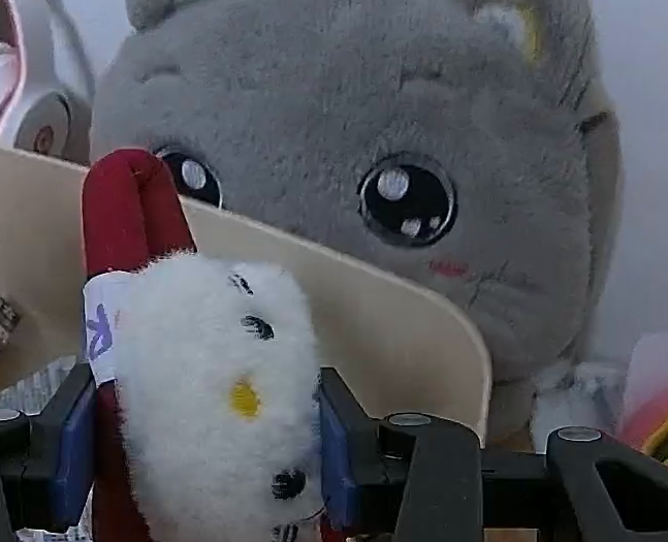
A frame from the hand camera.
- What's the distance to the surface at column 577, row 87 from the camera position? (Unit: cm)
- 32.7 cm
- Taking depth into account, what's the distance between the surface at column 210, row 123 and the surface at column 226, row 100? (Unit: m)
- 0.014 m
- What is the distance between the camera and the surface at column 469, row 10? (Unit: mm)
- 320 mm
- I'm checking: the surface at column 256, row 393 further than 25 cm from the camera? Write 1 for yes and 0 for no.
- 0
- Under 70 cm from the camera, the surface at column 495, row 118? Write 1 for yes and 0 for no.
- 1
